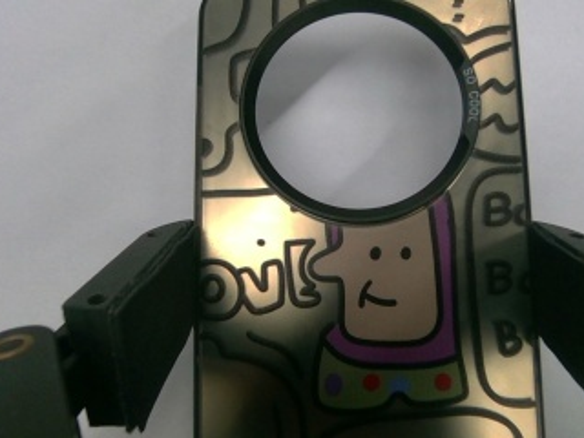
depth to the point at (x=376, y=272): 0.082 meters.
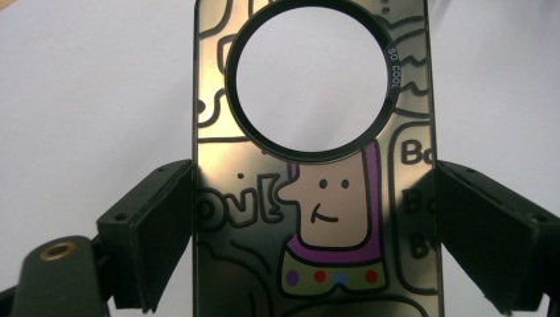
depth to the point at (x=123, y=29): 0.271 meters.
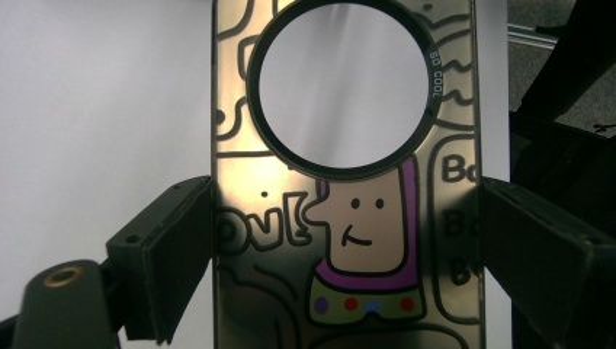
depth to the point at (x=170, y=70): 0.226 meters.
